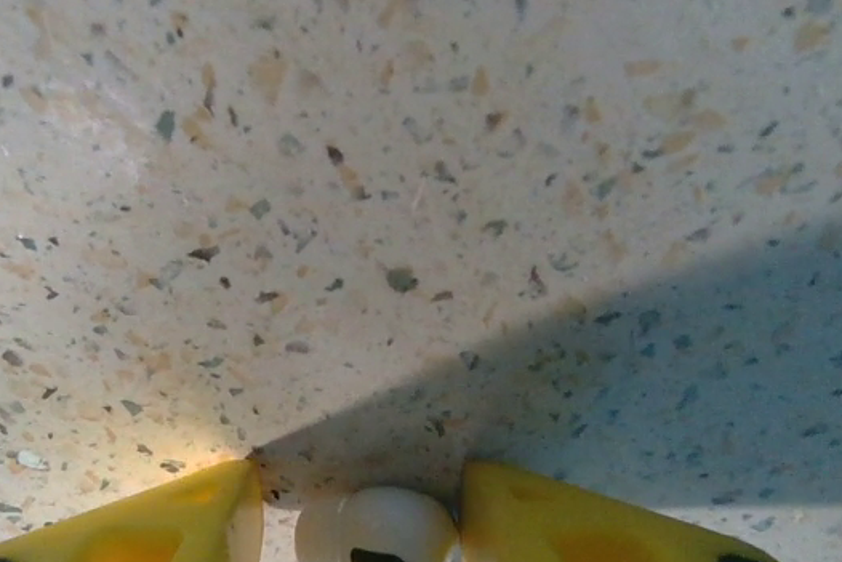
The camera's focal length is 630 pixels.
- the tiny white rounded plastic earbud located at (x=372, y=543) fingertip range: 8 mm
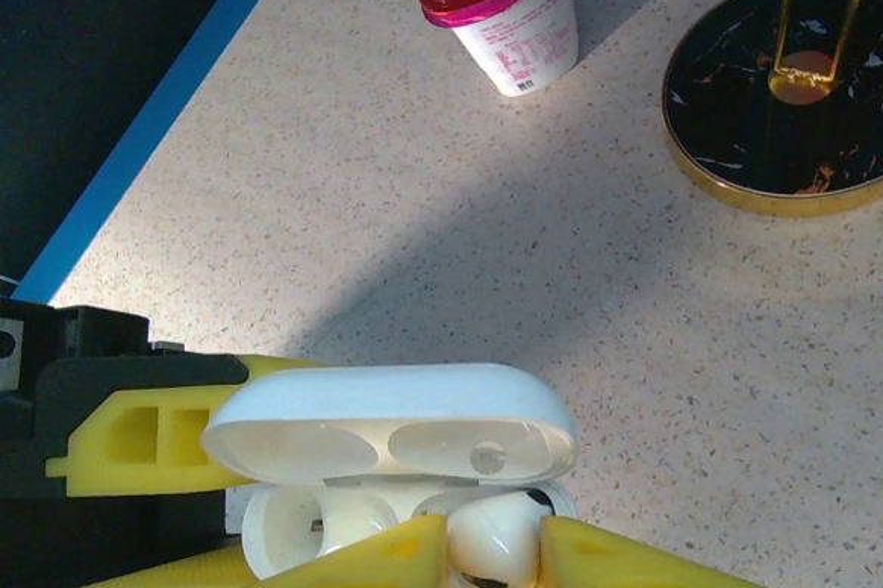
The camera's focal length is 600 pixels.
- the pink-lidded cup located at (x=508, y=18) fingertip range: 331 mm
